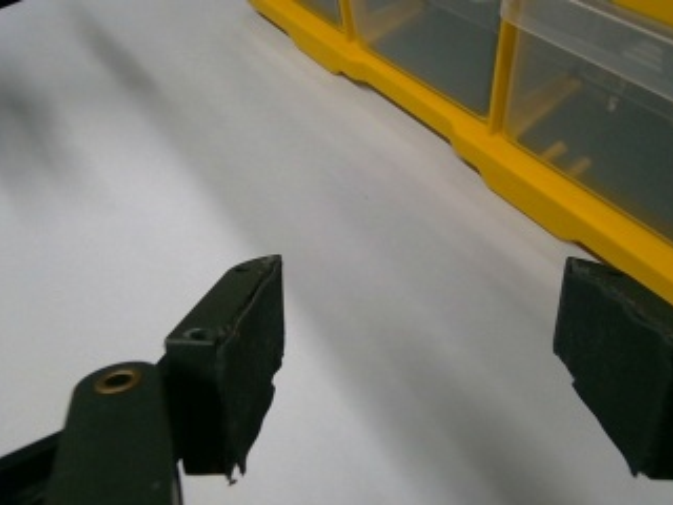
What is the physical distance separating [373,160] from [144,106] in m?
0.18

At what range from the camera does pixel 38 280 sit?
261mm

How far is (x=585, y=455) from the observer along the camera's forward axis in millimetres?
162

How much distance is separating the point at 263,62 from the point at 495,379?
0.886 feet

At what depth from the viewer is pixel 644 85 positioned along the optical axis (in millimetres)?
135

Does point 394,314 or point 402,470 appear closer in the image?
point 402,470

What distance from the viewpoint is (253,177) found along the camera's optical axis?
273 millimetres

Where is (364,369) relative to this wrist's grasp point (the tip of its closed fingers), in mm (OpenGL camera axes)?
(-6, -42, -86)

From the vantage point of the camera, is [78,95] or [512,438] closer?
[512,438]

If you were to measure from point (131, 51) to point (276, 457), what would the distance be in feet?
1.10

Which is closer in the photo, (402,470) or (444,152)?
(402,470)

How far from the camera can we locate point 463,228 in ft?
0.74

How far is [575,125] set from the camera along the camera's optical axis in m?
0.18

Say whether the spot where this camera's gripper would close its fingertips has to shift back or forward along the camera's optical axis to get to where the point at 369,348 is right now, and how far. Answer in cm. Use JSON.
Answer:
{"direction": "forward", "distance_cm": 9.1}

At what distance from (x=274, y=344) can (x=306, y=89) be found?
0.817ft

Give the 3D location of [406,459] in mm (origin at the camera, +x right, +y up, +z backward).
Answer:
(27, -80, -174)

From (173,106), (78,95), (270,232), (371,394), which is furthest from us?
(78,95)

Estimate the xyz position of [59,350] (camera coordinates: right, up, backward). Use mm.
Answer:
(-134, -48, -233)

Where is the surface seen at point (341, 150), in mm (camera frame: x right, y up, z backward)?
(4, 60, -271)

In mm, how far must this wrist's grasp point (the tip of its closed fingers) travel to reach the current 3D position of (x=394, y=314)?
100

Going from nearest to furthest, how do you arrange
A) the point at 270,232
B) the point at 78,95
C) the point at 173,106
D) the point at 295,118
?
the point at 270,232 < the point at 295,118 < the point at 173,106 < the point at 78,95

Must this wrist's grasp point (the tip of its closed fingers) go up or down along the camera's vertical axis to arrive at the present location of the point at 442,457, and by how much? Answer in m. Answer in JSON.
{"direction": "down", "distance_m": 0.070}

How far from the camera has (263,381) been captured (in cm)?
8.8

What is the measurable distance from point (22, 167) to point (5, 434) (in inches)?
7.14

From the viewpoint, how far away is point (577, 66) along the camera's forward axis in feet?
0.54

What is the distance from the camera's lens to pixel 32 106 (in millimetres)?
354

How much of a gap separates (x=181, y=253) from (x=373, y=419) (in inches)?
5.36
